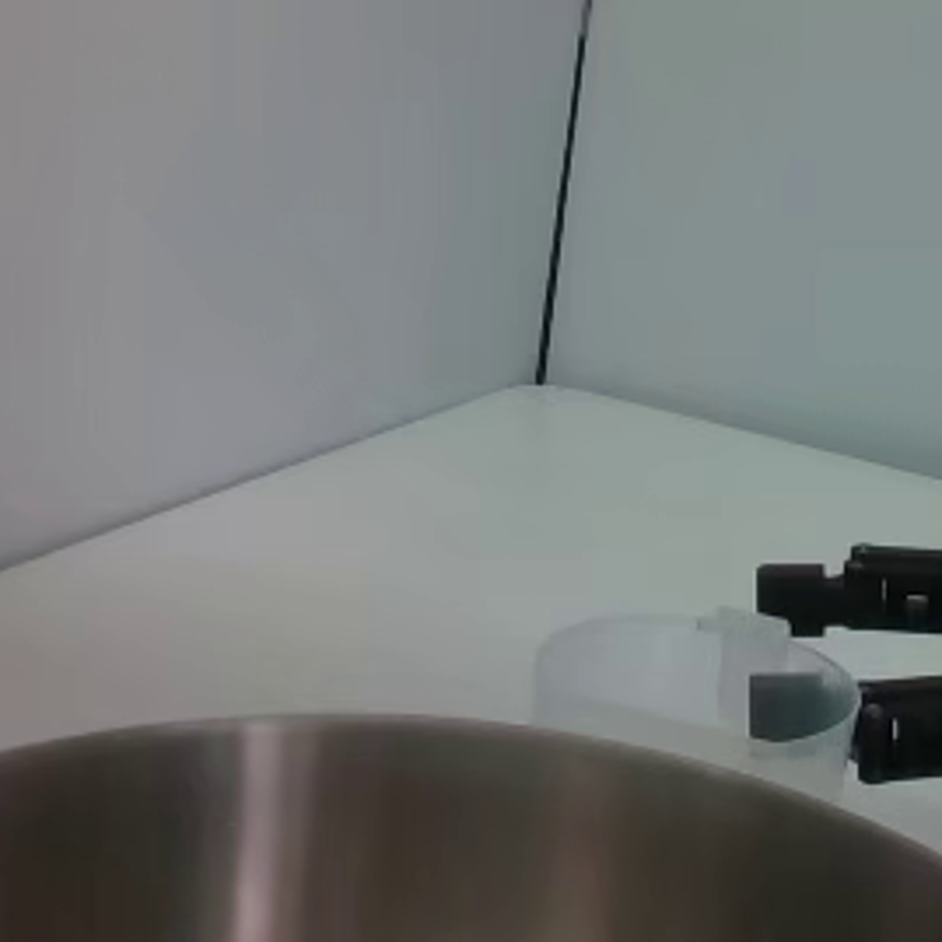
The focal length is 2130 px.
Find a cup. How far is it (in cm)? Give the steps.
Pixel: (649, 670)
Edges: (543, 644), (852, 721)
Span in pixels = sqrt((852 - 543)**2 + (721 - 644)**2) = 318 px
True span ~ 7.2 cm
Distance from the camera = focal length * true span / span in pixels = 2130 * 7.2 / 318 = 48.2 cm
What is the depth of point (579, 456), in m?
0.874
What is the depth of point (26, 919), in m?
0.354
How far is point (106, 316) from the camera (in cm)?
67.7
